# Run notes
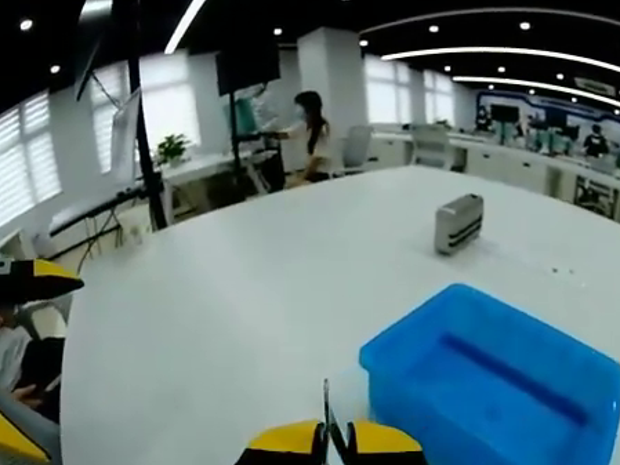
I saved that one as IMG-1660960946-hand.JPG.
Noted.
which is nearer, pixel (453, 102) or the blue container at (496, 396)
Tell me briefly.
The blue container at (496, 396) is the nearer one.
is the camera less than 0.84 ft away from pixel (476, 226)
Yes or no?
no
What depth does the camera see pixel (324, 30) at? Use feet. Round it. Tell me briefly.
Estimated at 11 ft.
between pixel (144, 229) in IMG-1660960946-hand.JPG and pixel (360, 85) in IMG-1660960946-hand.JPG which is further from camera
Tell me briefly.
pixel (360, 85) in IMG-1660960946-hand.JPG
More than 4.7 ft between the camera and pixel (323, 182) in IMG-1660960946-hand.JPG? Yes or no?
no
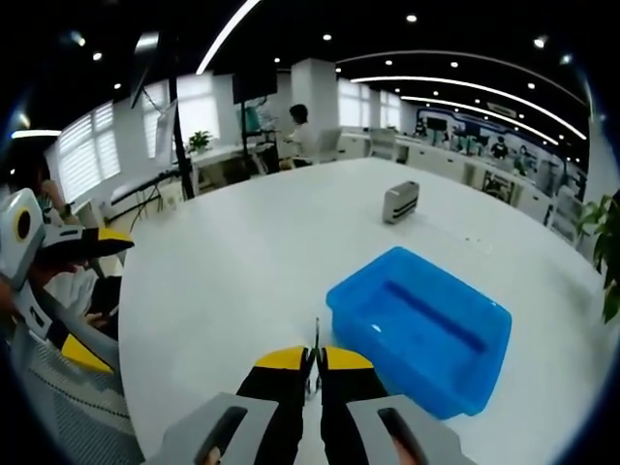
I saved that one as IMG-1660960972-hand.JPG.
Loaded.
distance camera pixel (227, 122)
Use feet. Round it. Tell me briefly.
12 ft.
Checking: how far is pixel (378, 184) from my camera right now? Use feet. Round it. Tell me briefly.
The depth is 2 ft.
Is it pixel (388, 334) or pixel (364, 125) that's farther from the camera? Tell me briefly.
That would be pixel (364, 125).
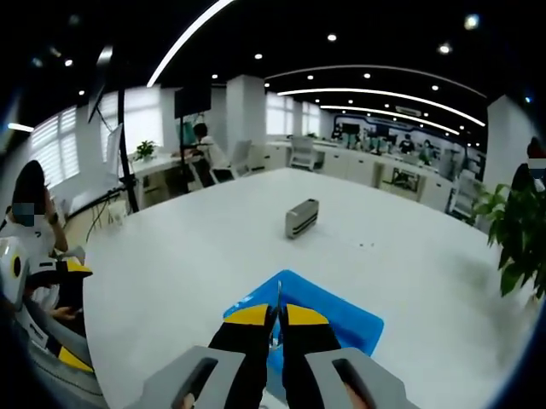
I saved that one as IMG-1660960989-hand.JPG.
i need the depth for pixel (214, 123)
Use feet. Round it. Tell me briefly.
Depth: 14 ft.
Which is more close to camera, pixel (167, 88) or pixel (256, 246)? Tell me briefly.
Closer: pixel (256, 246)
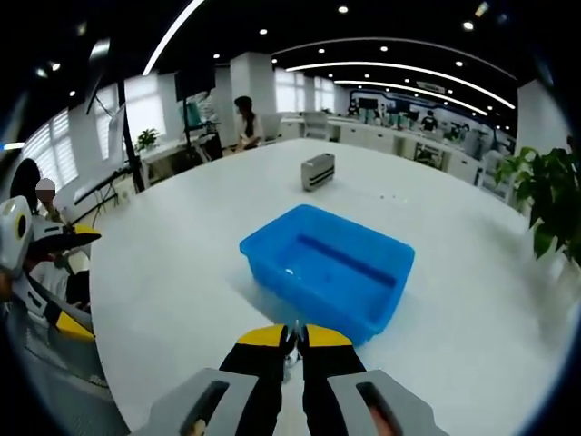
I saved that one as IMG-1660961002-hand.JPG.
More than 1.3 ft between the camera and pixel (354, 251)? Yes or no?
no
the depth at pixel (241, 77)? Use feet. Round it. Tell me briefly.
10 ft.
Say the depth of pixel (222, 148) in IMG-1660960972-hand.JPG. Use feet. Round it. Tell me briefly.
The camera is 7 ft from pixel (222, 148) in IMG-1660960972-hand.JPG.
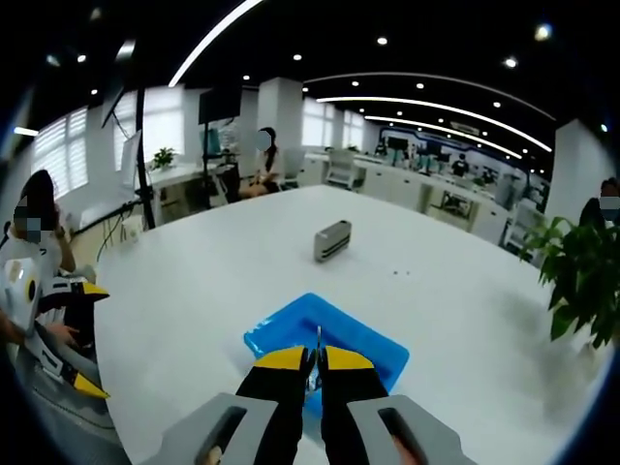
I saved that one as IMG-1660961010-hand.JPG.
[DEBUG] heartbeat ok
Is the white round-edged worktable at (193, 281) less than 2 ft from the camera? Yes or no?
yes
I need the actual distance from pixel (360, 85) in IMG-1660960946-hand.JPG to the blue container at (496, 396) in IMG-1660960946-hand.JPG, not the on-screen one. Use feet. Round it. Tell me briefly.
approx 16 ft
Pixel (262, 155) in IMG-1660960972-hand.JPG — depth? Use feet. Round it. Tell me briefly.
7 ft from the camera.
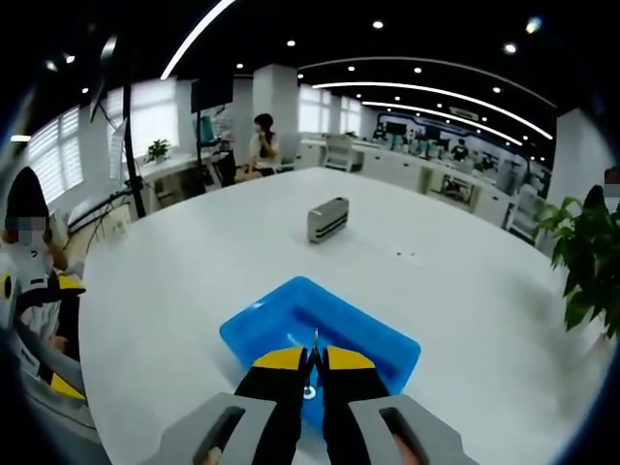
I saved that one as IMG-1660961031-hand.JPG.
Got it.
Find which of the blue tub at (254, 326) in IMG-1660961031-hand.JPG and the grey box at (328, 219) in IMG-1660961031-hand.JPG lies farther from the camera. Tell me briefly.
The farther one is the grey box.
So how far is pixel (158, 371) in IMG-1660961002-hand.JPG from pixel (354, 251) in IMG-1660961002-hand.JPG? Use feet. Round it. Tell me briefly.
Around 1 ft, point to point.
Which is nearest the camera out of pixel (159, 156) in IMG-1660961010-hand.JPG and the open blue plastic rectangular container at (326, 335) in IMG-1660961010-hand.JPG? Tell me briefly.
The open blue plastic rectangular container at (326, 335) in IMG-1660961010-hand.JPG is in front.
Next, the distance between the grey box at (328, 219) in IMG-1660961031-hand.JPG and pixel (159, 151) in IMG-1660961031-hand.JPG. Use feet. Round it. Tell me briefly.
Around 10 ft.
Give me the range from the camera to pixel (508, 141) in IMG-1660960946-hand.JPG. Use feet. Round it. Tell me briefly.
It's roughly 14 ft from the lens.
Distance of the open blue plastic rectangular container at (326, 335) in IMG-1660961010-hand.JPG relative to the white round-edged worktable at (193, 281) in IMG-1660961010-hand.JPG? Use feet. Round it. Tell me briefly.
It's about 1 ft.
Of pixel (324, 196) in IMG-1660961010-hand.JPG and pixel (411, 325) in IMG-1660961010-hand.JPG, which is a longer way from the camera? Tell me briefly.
My answer is pixel (324, 196) in IMG-1660961010-hand.JPG.
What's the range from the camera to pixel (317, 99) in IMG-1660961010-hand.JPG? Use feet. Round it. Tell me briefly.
The camera is 16 ft from pixel (317, 99) in IMG-1660961010-hand.JPG.
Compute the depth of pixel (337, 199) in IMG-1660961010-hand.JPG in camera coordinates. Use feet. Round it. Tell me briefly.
I'd estimate 3 ft.
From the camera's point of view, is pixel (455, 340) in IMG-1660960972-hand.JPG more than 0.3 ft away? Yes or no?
yes
